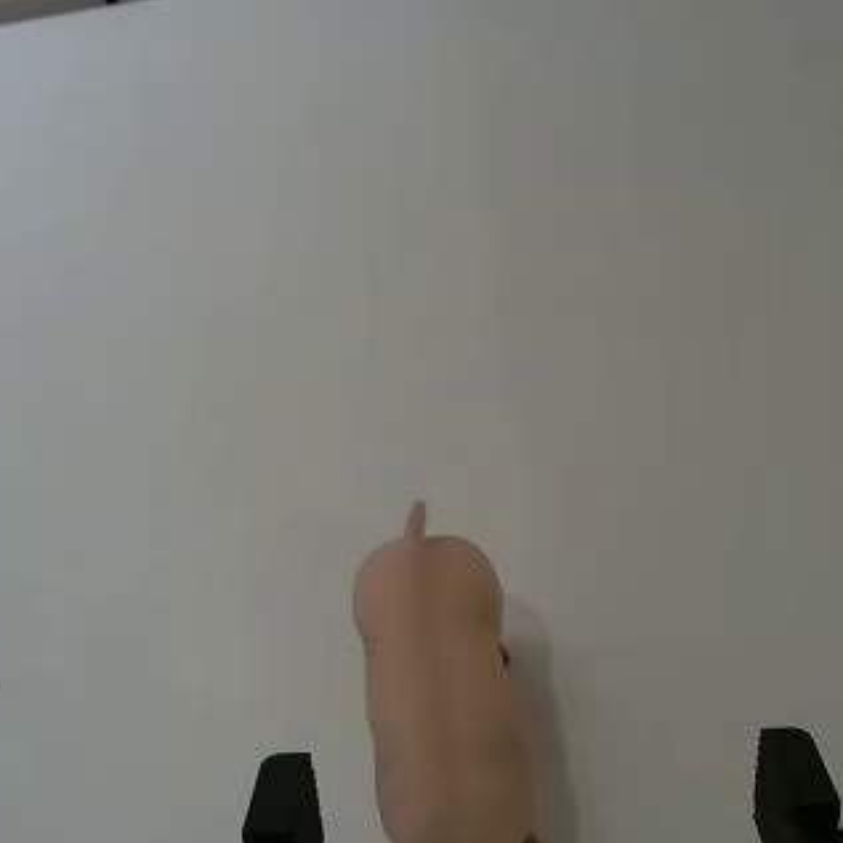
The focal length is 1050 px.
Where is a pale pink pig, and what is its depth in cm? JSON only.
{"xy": [453, 775], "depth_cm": 18.5}
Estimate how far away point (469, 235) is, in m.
0.32
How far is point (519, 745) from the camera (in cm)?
19.7
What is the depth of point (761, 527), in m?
0.26
